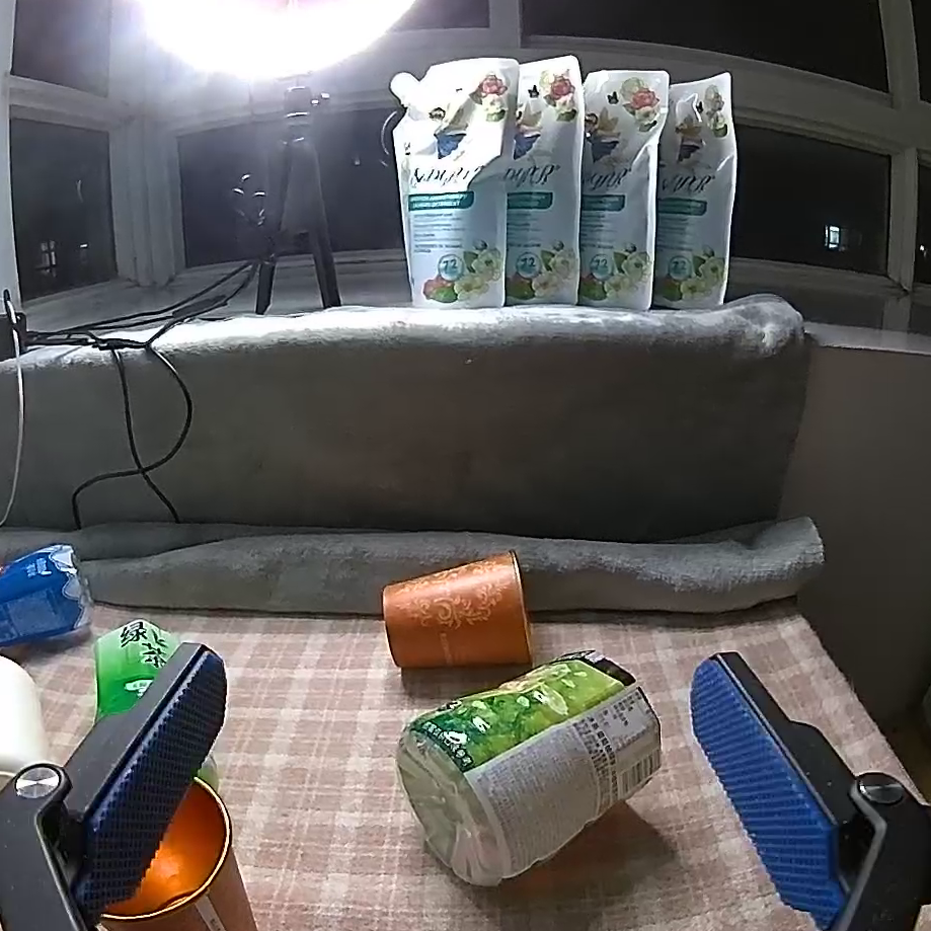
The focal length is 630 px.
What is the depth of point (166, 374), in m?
0.43
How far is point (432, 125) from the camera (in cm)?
48.3
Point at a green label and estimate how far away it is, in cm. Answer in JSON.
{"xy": [436, 198], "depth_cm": 49.4}
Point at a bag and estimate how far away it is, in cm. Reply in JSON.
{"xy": [452, 139], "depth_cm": 47.8}
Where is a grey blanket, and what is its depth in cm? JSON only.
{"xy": [233, 568], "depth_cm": 44.1}
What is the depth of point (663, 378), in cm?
42.3
